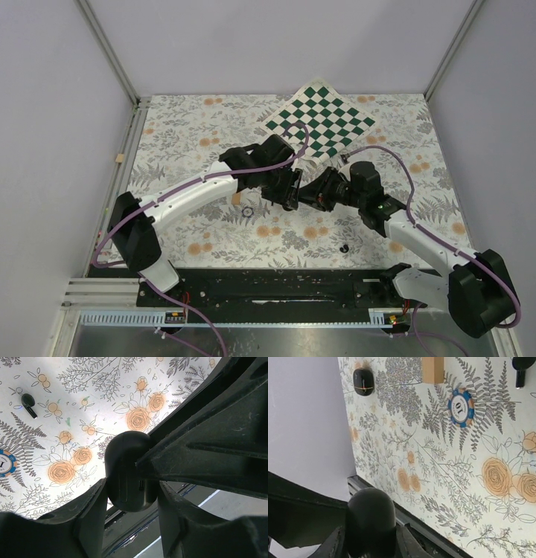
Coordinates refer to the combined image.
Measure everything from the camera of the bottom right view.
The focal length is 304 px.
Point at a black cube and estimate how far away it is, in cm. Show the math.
Position in the image: (363, 381)
Edges: (363, 368), (363, 395)
Size in the image = 395 - 368 = 27 px
True size ≈ 4.4 cm
Depth = focal length * true size / size in the image = 304 * 4.4 / 27 = 49.5 cm
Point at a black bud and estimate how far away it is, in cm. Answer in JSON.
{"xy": [523, 360], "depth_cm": 22.3}
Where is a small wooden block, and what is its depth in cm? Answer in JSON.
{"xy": [432, 357], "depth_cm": 31.9}
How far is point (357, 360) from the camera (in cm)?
55.0
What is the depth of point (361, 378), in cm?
50.2
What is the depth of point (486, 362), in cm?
26.9
